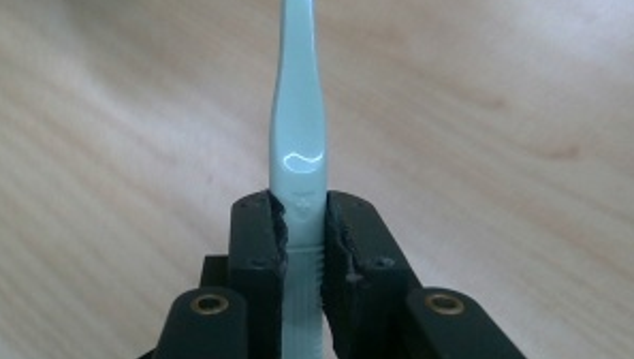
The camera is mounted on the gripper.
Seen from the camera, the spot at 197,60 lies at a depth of 0.186 metres.
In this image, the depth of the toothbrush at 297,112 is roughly 0.096 metres.
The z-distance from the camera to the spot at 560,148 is 0.198 metres.
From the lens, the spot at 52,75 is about 0.175 metres away.
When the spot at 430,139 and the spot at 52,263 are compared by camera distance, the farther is the spot at 430,139.
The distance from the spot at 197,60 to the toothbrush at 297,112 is 0.107 metres.
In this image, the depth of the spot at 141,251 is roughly 0.159 metres.
